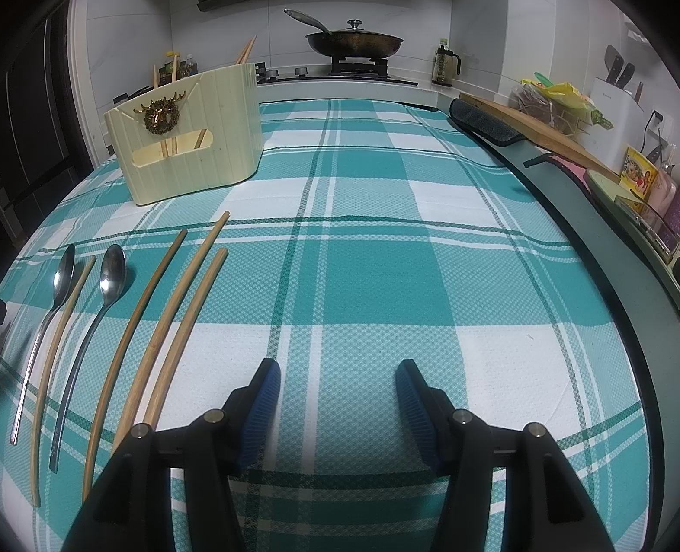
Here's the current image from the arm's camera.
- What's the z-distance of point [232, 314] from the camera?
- 14.3 centimetres
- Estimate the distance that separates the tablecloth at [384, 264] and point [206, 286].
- 11.6 centimetres
